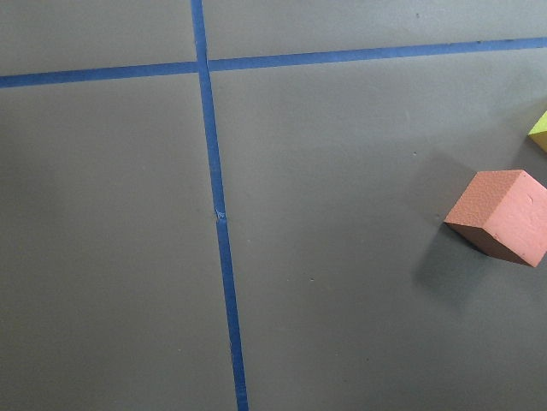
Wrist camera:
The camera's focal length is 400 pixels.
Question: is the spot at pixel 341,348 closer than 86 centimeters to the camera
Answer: Yes.

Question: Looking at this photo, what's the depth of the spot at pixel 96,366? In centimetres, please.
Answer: 35.2 centimeters.

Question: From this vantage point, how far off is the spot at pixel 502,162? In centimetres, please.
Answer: 39.2 centimeters.

